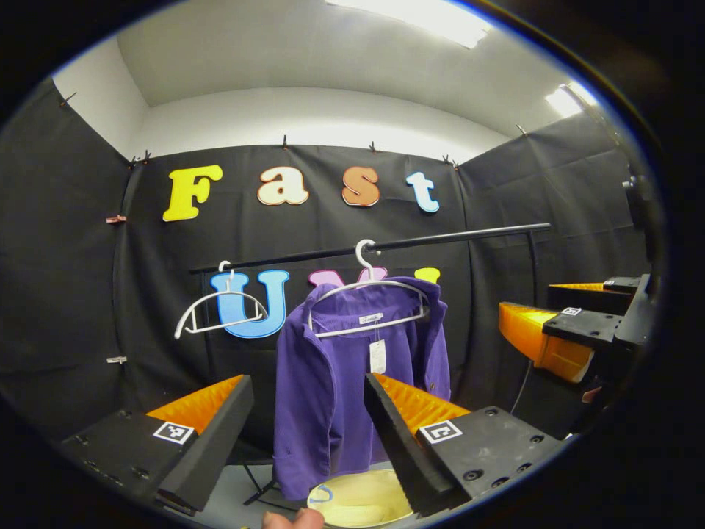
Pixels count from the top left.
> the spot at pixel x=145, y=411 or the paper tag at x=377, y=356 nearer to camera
The nearer one is the paper tag at x=377, y=356.
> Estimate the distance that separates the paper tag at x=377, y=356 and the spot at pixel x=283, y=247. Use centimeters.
Around 65.1 centimeters, point to point.
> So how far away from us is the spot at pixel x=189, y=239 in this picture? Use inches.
Estimated at 31.9 inches.
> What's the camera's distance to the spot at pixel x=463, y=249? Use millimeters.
Roughly 1095 millimeters.
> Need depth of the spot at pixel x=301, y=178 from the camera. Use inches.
About 39.0 inches.
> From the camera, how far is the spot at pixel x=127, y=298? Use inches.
It's 26.2 inches away.
